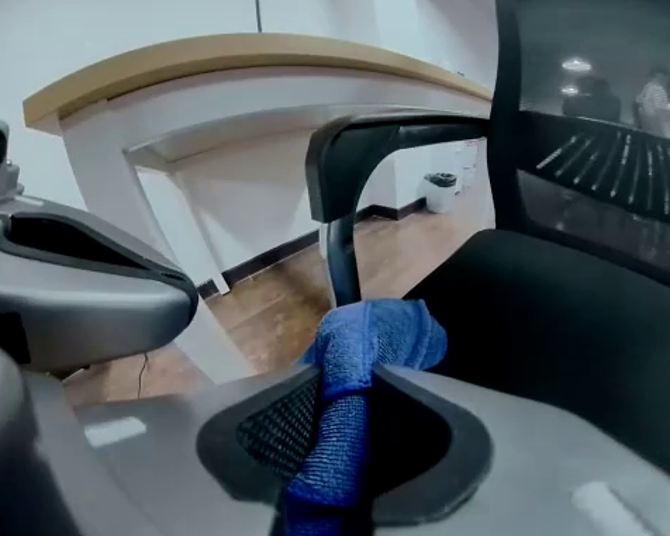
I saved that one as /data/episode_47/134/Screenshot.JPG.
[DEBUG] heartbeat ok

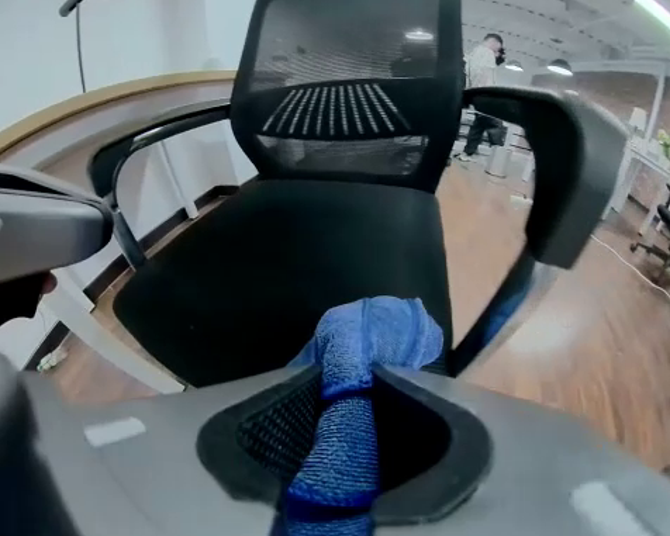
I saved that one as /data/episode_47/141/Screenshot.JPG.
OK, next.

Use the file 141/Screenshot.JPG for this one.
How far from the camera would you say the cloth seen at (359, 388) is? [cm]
9.1

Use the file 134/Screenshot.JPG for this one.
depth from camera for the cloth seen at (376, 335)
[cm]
11.2

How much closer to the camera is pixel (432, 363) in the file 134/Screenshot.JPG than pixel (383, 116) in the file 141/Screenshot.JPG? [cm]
20.6

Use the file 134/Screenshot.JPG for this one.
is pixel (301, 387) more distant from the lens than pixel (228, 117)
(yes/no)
no

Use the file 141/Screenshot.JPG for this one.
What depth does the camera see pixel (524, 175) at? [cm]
168.8

